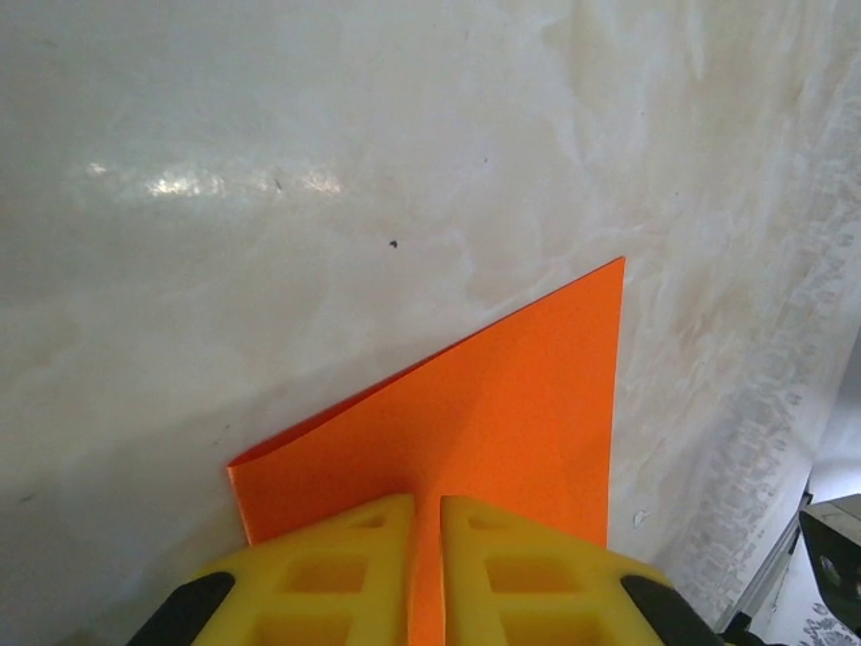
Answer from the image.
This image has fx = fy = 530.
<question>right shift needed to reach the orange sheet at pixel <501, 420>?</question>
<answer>Yes.</answer>
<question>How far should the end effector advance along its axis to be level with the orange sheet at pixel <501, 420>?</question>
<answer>1.7 cm along the approach axis.</answer>
